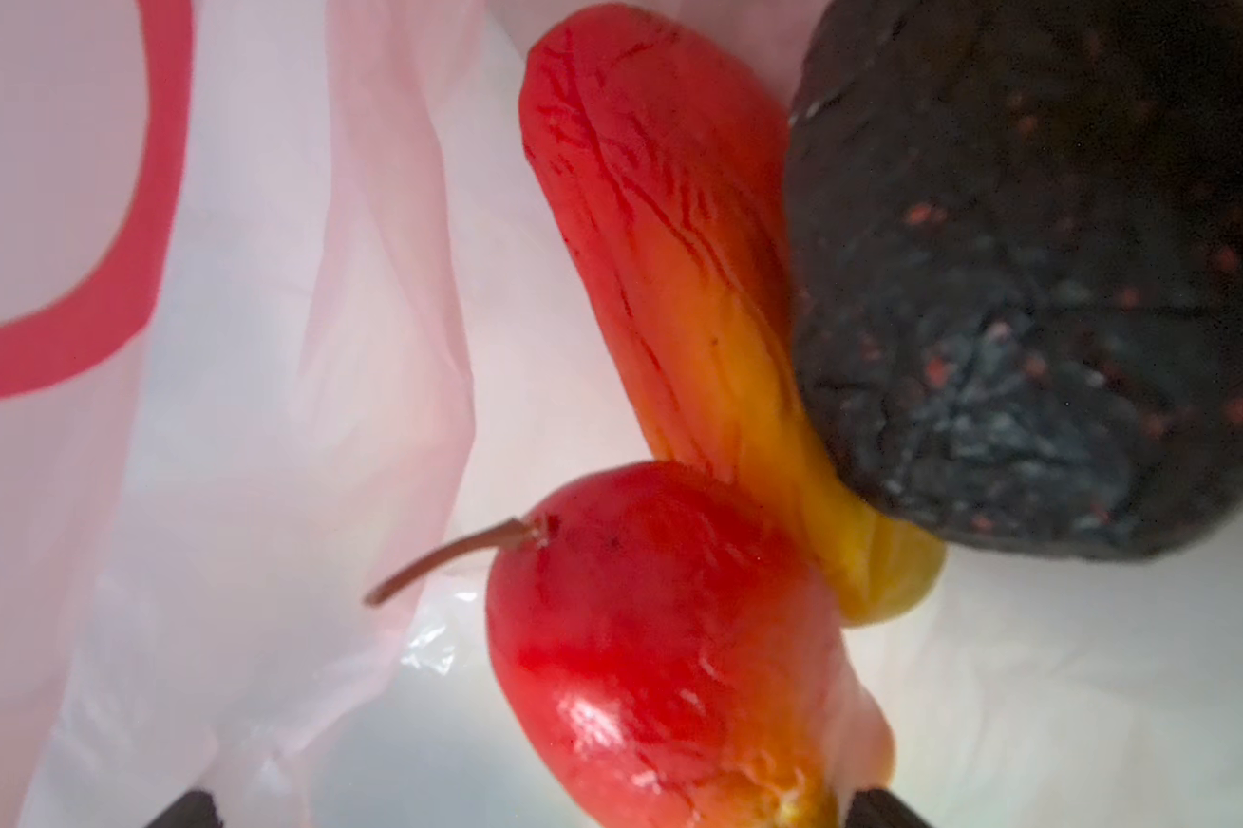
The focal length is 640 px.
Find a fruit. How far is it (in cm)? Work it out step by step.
Pixel: (693, 706)
Opposite edges: (552, 772), (784, 532)
Apparent size = sqrt((784 - 552)^2 + (772 - 532)^2) = 334 px
Physical size: about 4.7 cm
Distance = focal length * physical size / apparent size = 640 * 4.7 / 334 = 9.0 cm
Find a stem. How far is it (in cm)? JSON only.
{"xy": [509, 536], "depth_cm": 10.4}
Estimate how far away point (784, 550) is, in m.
0.093
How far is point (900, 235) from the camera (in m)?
0.073
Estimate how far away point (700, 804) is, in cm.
8.5
